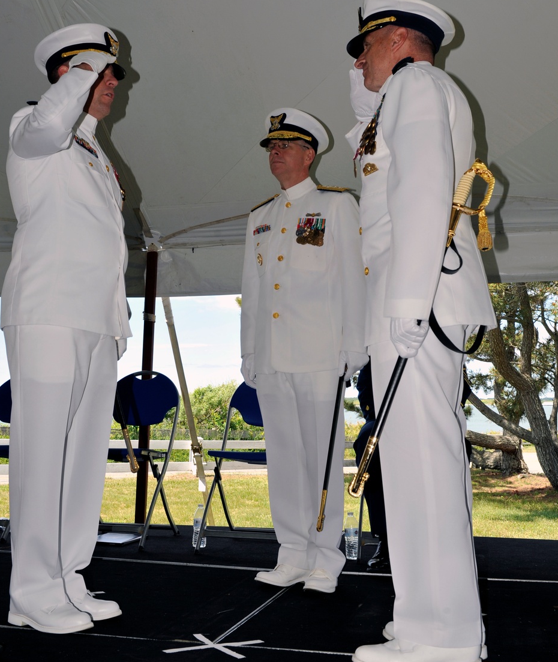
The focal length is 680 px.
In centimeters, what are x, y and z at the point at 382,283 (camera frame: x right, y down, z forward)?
(28, -13, 182)

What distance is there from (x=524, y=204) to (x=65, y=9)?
2914 mm

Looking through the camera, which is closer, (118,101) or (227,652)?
(227,652)

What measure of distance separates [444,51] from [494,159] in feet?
2.50

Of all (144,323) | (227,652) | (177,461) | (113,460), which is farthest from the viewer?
(177,461)

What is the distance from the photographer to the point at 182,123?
4288mm

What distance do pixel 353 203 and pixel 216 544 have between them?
212 centimetres

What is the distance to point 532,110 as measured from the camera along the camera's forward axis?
154 inches

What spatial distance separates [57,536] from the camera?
2.04 metres

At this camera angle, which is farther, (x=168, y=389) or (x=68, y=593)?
(x=168, y=389)

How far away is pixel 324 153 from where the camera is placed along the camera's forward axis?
4.27m

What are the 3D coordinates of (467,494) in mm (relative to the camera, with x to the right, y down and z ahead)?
(474, 412, 1721)

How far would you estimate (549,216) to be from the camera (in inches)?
164

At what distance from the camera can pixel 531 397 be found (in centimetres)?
949

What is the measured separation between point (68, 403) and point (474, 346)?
122 centimetres

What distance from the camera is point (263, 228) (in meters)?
3.07

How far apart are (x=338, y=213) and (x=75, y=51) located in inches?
46.7

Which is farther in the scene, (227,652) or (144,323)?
(144,323)

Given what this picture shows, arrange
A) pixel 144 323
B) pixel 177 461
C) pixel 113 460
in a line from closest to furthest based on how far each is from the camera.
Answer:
pixel 113 460 → pixel 144 323 → pixel 177 461

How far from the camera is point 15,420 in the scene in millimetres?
2084

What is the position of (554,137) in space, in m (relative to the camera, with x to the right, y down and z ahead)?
(1.59, -1.12, 3.98)

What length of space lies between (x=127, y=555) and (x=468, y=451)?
177 cm

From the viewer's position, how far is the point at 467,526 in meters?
1.67
